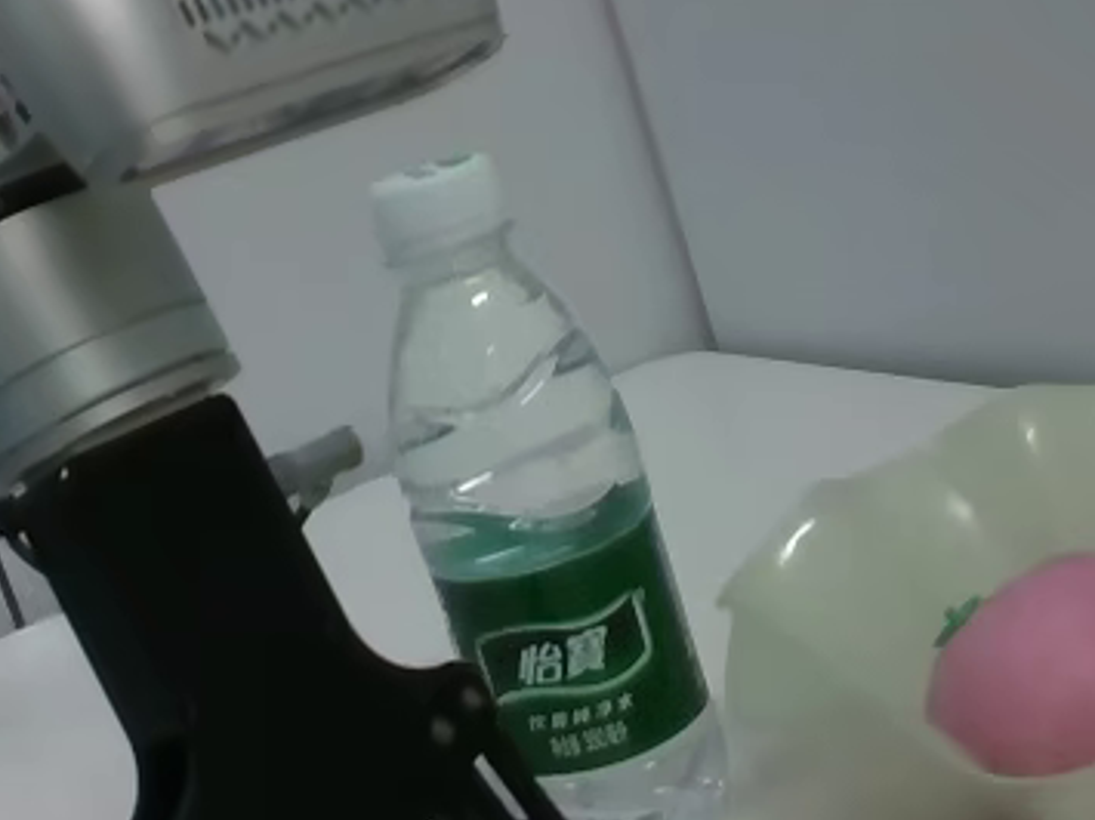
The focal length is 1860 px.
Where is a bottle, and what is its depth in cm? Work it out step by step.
Pixel: (510, 426)
Opposite edges: (421, 544), (643, 478)
Size in pixels = sqrt((643 - 421)**2 + (544 - 478)**2) = 232 px
Actual size ~ 5.7 cm
Distance = focal length * actual size / size in pixels = 1860 * 5.7 / 232 = 45.7 cm
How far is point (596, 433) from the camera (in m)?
0.45
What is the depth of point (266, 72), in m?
0.28
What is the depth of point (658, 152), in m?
0.93
